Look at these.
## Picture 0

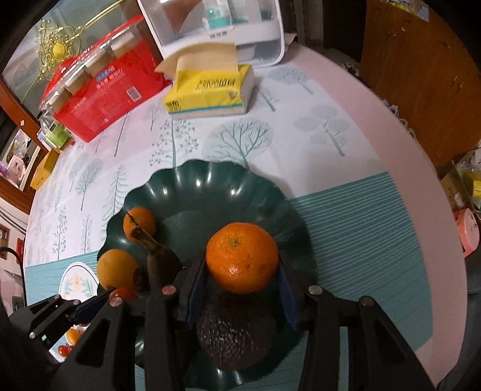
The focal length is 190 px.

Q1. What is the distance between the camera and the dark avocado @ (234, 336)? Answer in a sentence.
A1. It's 95 mm away.

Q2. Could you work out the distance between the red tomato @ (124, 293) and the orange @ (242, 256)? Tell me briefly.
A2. About 122 mm, straight-line.

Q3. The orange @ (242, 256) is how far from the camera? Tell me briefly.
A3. 97 mm, roughly.

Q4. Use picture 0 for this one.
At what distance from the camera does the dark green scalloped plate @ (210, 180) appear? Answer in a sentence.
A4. The camera is 192 mm from the dark green scalloped plate @ (210, 180).

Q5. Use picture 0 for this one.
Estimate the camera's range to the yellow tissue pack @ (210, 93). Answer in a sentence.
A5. I'd estimate 221 mm.

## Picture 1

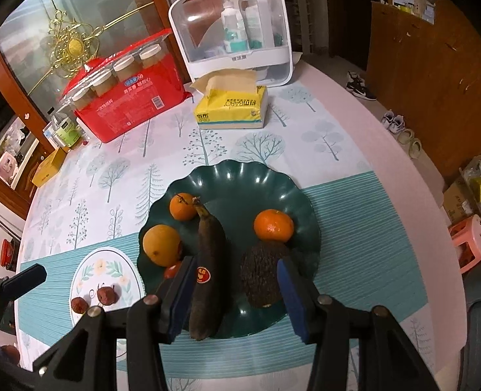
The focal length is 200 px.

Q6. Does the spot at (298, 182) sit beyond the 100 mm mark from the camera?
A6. Yes

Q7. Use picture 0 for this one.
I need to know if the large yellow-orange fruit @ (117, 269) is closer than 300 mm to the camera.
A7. Yes

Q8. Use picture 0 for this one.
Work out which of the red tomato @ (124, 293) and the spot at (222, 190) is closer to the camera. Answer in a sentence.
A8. It's the red tomato @ (124, 293).

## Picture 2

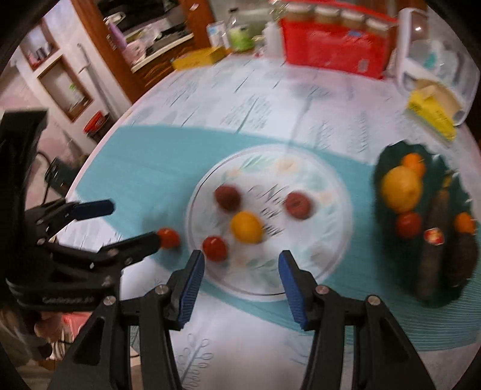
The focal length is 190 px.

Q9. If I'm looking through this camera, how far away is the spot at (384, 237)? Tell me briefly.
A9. About 164 mm.

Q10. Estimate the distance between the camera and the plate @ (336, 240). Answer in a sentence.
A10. The camera is 178 mm from the plate @ (336, 240).

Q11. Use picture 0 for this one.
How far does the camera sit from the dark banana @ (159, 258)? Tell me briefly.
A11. Maybe 135 mm.

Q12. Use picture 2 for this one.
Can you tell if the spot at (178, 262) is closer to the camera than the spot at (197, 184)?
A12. Yes

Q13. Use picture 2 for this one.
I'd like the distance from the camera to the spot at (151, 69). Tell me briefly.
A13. About 1026 mm.

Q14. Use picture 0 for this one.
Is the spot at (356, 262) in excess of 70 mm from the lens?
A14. Yes

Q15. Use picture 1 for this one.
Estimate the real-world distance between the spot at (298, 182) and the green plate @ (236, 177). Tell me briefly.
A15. Around 92 mm.

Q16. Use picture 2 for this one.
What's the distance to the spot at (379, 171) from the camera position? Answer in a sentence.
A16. That's 175 mm.

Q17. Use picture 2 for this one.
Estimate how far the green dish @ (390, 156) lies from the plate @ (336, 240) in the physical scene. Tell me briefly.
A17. Looks like 147 mm.

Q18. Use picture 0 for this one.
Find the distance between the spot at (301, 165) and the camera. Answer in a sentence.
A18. The spot at (301, 165) sits about 200 mm away.

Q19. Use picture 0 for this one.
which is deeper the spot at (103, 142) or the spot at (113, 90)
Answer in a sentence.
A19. It's the spot at (103, 142).

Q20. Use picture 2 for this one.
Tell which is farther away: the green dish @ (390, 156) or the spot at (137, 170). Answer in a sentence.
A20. That would be the spot at (137, 170).

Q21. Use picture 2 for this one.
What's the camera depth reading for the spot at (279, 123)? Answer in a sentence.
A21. That's 275 mm.

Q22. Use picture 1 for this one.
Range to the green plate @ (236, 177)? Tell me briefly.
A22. 293 mm from the camera.

